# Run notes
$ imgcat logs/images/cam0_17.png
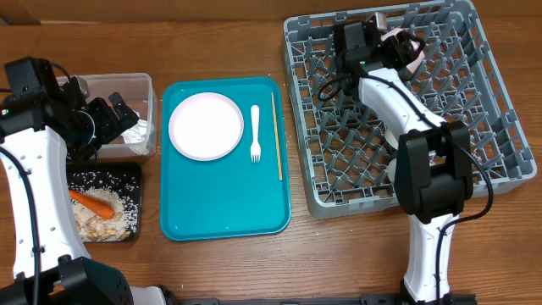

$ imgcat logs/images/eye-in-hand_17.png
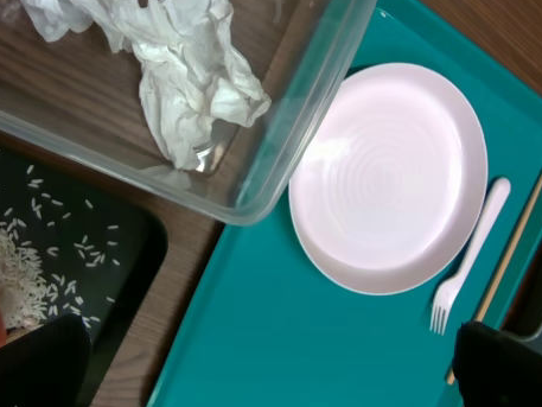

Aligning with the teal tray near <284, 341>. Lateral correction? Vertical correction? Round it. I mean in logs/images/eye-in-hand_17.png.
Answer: Right by 1 centimetre / down by 18 centimetres
